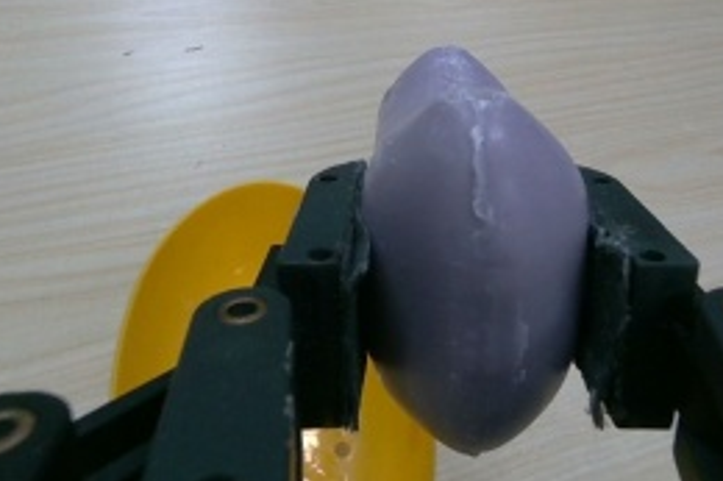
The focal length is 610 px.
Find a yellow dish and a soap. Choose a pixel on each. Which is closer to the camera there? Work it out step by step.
Yellow dish: pixel (368, 468), depth: about 16.5 cm
Soap: pixel (474, 198), depth: about 7.4 cm
Compare the depths: 7.4 < 16.5
Answer: soap
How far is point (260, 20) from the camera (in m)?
0.355
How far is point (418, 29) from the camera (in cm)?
37.3
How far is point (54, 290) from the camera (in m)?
0.216
